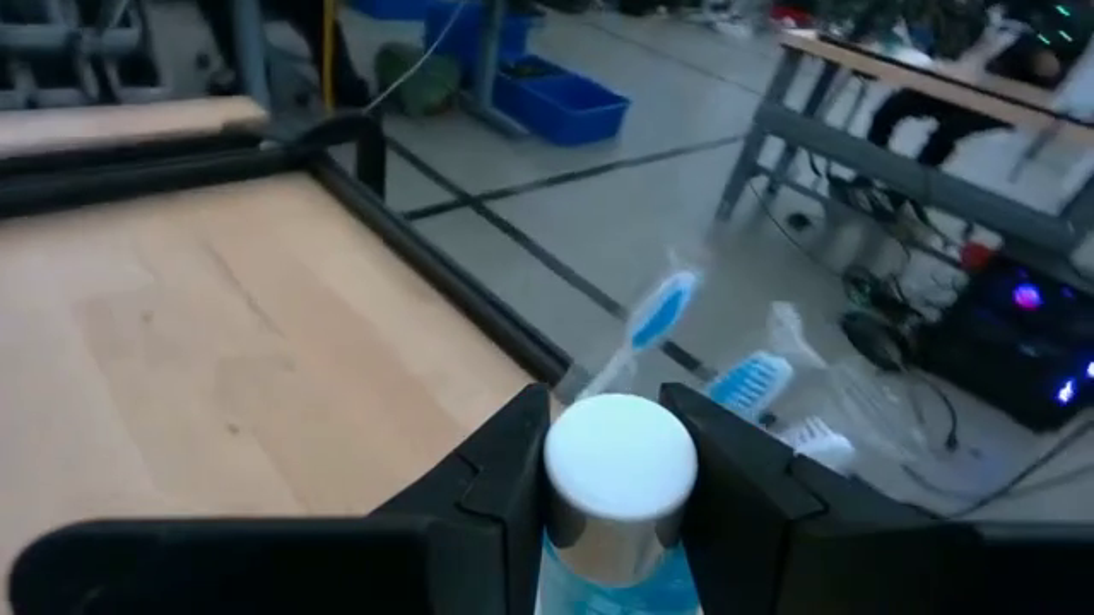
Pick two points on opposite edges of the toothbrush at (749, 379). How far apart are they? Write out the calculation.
Actual span: about 1.5 cm
Endpoints: (734, 367), (773, 400)
Apparent span = sqrt((773 - 734)^2 + (400 - 367)^2) = 51 px
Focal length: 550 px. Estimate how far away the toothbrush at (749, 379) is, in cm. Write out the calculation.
Depth = focal length * actual span / apparent span = 550 * 1.5 / 51 = 16.2 cm
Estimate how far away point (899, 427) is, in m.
1.70
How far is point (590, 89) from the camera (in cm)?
305.6
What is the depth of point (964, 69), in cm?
201.1
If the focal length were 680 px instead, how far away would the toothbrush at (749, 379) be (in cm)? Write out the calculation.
Depth = focal length * actual span / apparent span = 680 * 1.5 / 51 = 20.0 cm
